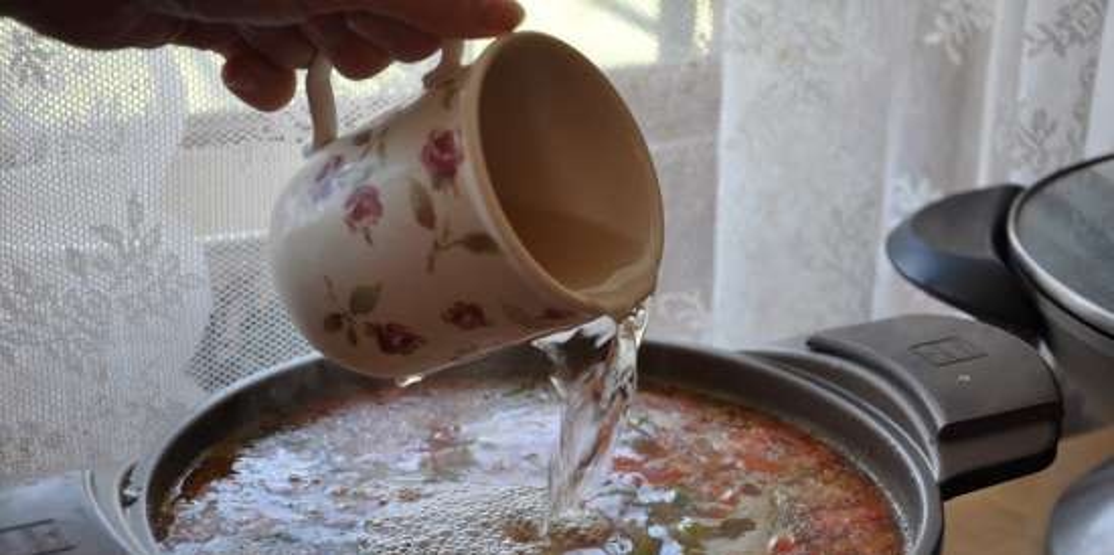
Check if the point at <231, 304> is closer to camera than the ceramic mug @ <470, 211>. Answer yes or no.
No

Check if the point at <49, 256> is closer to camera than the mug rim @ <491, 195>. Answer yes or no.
No

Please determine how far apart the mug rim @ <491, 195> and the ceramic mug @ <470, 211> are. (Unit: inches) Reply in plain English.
In the real scene, the mug rim @ <491, 195> and the ceramic mug @ <470, 211> are separated by 0.3 inches, point to point.

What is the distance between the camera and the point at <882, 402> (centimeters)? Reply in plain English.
The point at <882, 402> is at a depth of 78.1 centimeters.

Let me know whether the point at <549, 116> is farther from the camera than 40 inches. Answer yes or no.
No

